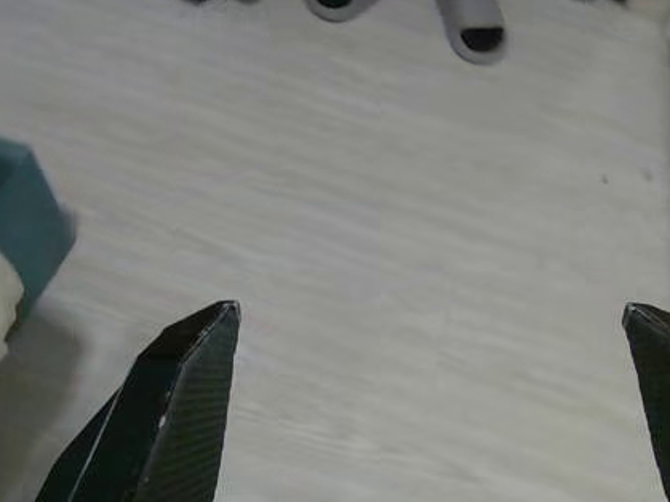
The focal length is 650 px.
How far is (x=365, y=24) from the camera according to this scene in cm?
114.8

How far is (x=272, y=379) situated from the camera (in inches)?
31.15

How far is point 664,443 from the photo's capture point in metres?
0.097

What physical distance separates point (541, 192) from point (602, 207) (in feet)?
0.304

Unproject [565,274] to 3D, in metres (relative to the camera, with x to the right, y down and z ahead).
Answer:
(0.317, 0.033, 0.894)

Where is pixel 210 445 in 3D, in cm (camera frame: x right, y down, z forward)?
(-1.8, 2.8, 9.7)

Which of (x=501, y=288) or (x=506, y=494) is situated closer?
(x=506, y=494)

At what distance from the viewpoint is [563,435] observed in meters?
0.789

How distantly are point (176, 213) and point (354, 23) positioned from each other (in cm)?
49.0

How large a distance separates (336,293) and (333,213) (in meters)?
0.123

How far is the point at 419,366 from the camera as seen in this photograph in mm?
809

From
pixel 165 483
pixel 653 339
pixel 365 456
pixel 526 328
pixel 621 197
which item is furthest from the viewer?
pixel 621 197

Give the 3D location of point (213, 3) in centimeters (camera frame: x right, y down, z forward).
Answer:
(-20.8, -42.4, 114.6)

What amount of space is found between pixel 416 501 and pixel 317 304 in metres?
0.264

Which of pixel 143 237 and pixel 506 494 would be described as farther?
pixel 143 237

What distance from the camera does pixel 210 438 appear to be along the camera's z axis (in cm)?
9.7

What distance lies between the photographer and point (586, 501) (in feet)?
2.473

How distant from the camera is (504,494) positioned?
2.468ft

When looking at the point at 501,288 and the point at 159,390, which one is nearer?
the point at 159,390

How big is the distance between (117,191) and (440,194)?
0.447 metres

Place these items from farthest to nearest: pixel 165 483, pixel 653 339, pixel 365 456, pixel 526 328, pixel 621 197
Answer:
pixel 621 197 → pixel 526 328 → pixel 365 456 → pixel 653 339 → pixel 165 483

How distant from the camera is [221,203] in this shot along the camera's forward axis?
91.6cm

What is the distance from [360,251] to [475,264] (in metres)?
0.157
